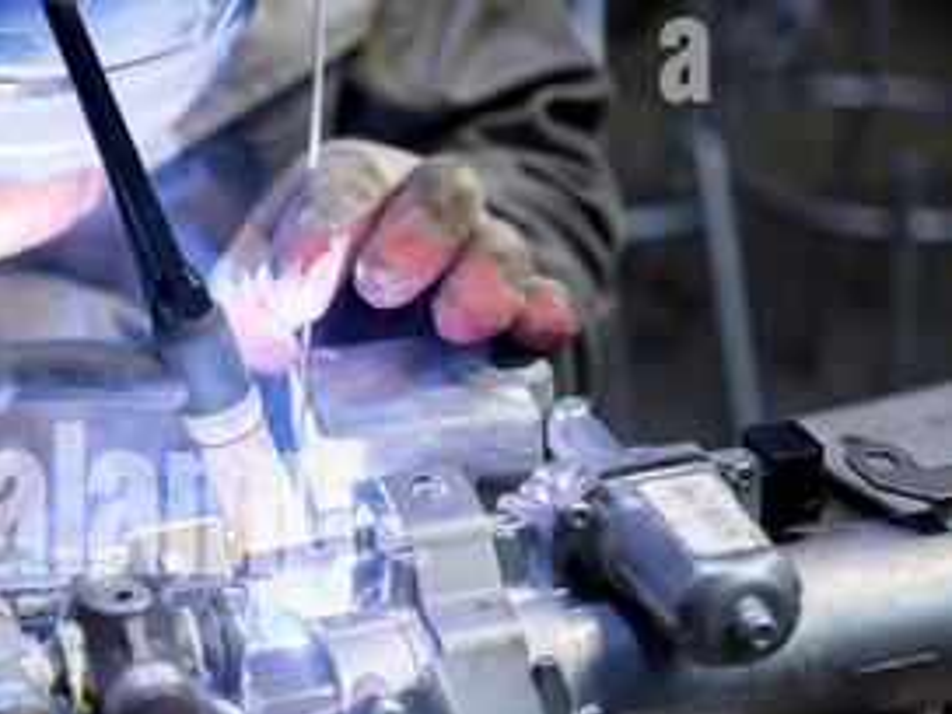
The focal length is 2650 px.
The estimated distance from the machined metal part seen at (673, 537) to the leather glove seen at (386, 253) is 9.4 inches.
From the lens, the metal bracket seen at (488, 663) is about 31.3 inches away.
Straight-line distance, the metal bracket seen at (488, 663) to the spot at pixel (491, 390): 8.0 inches.
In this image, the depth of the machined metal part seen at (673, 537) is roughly 31.1 inches.
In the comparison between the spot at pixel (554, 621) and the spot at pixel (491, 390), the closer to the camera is the spot at pixel (554, 621).
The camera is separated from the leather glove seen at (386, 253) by 39.0 inches.
